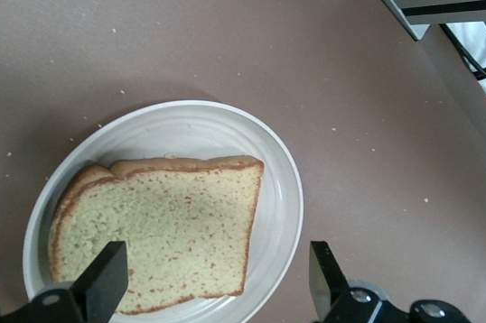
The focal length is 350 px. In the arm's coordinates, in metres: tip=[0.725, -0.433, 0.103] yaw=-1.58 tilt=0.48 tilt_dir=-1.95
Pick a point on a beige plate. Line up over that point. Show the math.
Beige plate: pixel (283, 197)
Going straight down, the gripper lands at: (170, 182)
Offset right in the image ≈ 0.096 m
Offset up in the image ≈ -0.039 m
Image right, in the arm's axes = (cos(yaw), sin(yaw)) = (cos(-1.58), sin(-1.58)) = (-0.009, -1.000)
Image up, in the arm's axes = (-sin(yaw), cos(yaw)) = (1.000, -0.009)
Move = offset right × image right + offset up × image up = 0.096 × (-0.009, -1.000) + (-0.039) × (1.000, -0.009) = (-0.040, -0.096) m
Goal = tip + move = (0.725, -0.433) + (-0.040, -0.096) = (0.685, -0.529) m
Distance to move = √((-0.040)² + (-0.096)²) = 0.104 m
Lined up before moving (within 0.02 m)? 0.104 ≥ 0.02, so no
